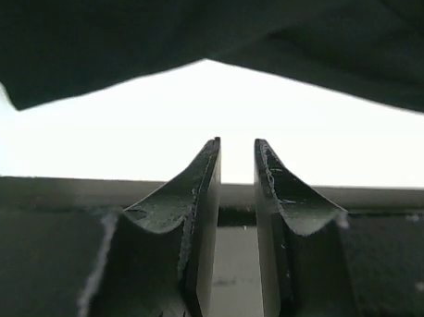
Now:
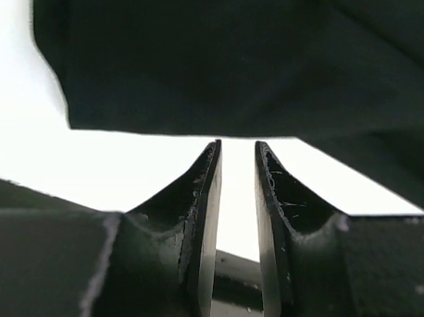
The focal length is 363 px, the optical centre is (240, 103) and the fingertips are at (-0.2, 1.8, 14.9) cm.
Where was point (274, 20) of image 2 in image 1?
out of view
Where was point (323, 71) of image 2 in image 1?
out of view
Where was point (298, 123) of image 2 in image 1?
[204, 45]
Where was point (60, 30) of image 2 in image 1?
out of view
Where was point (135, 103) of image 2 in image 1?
[60, 70]
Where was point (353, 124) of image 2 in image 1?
[248, 31]
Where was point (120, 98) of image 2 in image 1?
[45, 69]
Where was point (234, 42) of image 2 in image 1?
out of view
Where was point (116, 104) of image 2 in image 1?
[44, 76]
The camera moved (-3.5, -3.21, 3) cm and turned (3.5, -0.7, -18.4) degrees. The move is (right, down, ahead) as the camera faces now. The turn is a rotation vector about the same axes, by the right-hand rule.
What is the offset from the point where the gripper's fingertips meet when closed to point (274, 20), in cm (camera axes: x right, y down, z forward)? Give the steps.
In image 1: out of view, so can't triangulate
Depth by eye ≈ 16.9 cm
Right of the camera = (x − centre x) × depth / focal length = (274 − 240) × 16.9 / 363 = 1.6 cm
Down from the camera = (y − centre y) × depth / focal length = (20 − 103) × 16.9 / 363 = -3.9 cm
Offset = (right, down, depth) − fingertips = (1.6, -3.9, 16.9) − (-0.2, 1.8, 14.9) = (1.8, -5.7, 2.0) cm
Would the fingertips close on that exact spot? no
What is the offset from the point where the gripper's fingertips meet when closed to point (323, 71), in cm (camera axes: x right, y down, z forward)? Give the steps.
In image 1: out of view, so can't triangulate
Depth by eye ≈ 18.0 cm
Right of the camera = (x − centre x) × depth / focal length = (323 − 240) × 18.0 / 363 = 4.1 cm
Down from the camera = (y − centre y) × depth / focal length = (71 − 103) × 18.0 / 363 = -1.6 cm
Offset = (right, down, depth) − fingertips = (4.1, -1.6, 18.0) − (-0.2, 1.8, 14.9) = (4.3, -3.4, 3.1) cm
Would the fingertips close on that exact spot? no
